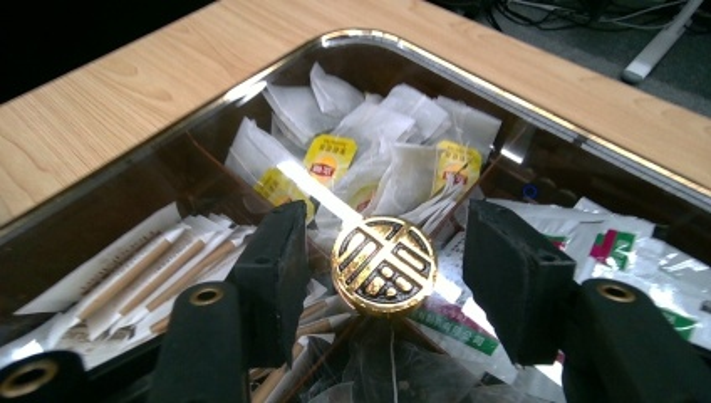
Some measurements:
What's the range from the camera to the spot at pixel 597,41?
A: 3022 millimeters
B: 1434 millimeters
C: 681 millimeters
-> B
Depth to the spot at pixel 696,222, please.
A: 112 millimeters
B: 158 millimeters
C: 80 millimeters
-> B
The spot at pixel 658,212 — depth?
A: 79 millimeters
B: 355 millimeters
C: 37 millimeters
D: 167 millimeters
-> D
